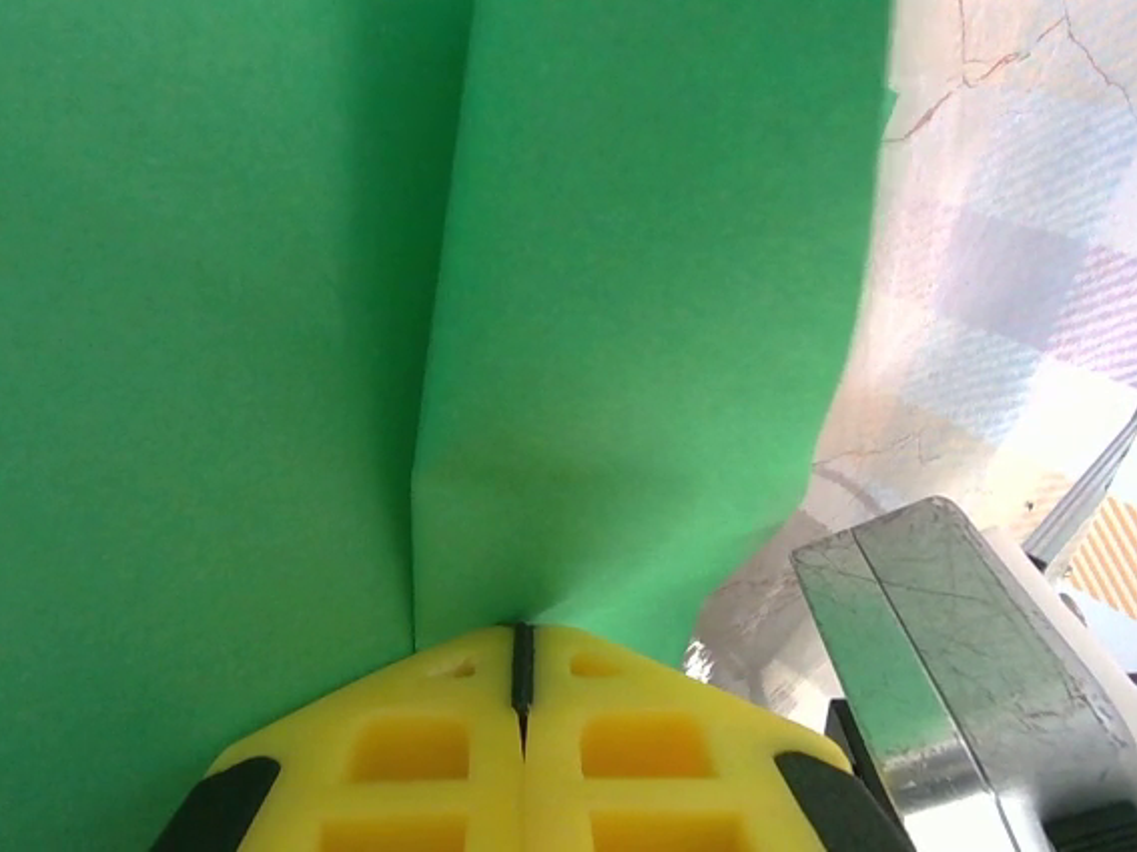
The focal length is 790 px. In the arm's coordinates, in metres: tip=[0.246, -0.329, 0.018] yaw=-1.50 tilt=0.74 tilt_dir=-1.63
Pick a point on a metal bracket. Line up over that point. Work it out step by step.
Metal bracket: at (929, 652)
Going straight down, the gripper lands at: (506, 656)
Offset right in the picture ≈ 0.031 m
Offset up in the picture ≈ 0.006 m
Picture right, in the arm's axes = (cos(yaw), sin(yaw)) = (cos(-1.50), sin(-1.50)) = (0.071, -0.997)
Picture up, in the arm's axes = (-sin(yaw), cos(yaw)) = (0.997, 0.071)
Move = offset right · picture right + offset up · picture up = 0.031 · (0.071, -0.997) + 0.006 · (0.997, 0.071) = (0.008, -0.030) m
Goal = tip + move = (0.246, -0.329) + (0.008, -0.030) = (0.254, -0.359) m
Distance to move = √(0.008² + (-0.030)²) = 0.031 m
Lined up before moving (within 0.02 m)? 0.031 ≥ 0.02, so no
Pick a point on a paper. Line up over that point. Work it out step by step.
Paper: at (187, 291)
Going straight down, the gripper lands at: (506, 656)
Offset right in the picture ≈ -0.026 m
Offset up in the picture ≈ 0.057 m
Picture right, in the arm's axes = (cos(yaw), sin(yaw)) = (cos(-1.50), sin(-1.50)) = (0.071, -0.997)
Picture up, in the arm's axes = (-sin(yaw), cos(yaw)) = (0.997, 0.071)
Move = offset right · picture right + offset up · picture up = -0.026 · (0.071, -0.997) + 0.057 · (0.997, 0.071) = (0.055, 0.030) m
Goal = tip + move = (0.246, -0.329) + (0.055, 0.030) = (0.301, -0.299) m
Distance to move = √(0.055² + 0.030²) = 0.063 m
Lined up before moving (within 0.02 m)? 0.063 ≥ 0.02, so no
